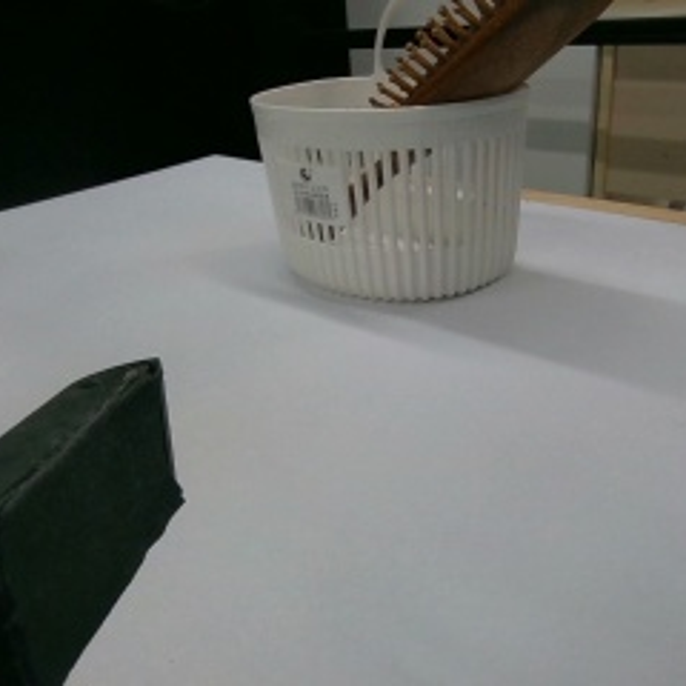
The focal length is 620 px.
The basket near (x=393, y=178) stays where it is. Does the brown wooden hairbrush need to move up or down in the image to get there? down
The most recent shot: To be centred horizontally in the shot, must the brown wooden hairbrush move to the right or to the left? left
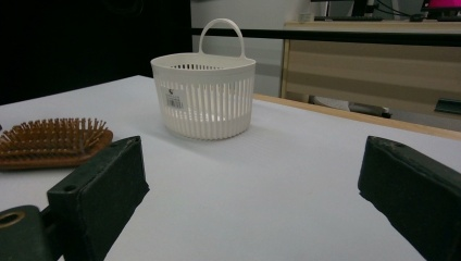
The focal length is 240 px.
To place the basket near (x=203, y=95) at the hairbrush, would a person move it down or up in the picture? down
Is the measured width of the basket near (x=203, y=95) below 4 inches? no
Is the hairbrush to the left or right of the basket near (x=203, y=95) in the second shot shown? left
